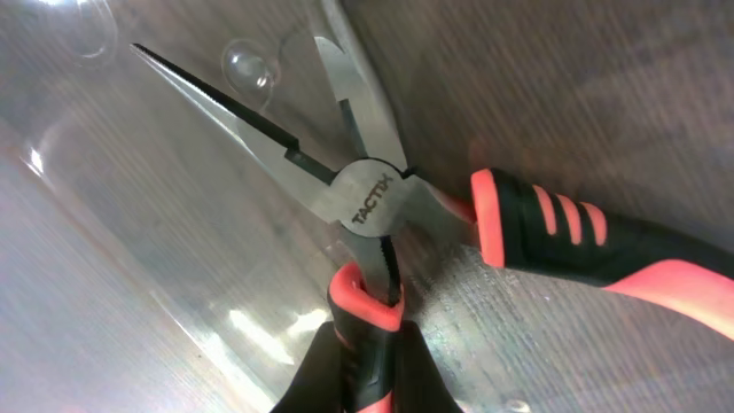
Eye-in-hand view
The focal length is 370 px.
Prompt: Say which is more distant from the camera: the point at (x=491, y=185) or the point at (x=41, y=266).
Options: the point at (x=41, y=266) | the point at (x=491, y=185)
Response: the point at (x=41, y=266)

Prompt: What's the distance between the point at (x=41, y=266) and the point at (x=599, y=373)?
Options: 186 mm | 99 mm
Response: 186 mm

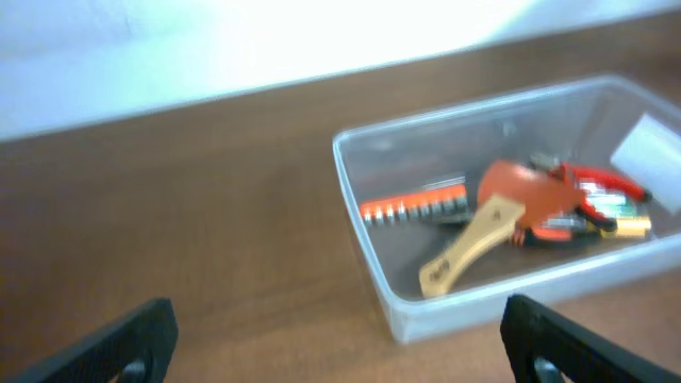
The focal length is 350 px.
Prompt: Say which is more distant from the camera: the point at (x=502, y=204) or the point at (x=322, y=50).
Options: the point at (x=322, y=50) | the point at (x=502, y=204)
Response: the point at (x=322, y=50)

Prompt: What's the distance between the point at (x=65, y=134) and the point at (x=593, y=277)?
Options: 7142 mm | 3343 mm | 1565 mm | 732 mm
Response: 732 mm

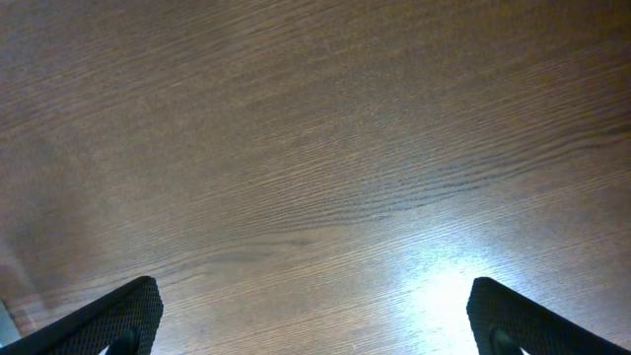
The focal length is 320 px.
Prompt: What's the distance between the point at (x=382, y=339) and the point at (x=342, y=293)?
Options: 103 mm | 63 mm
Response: 63 mm

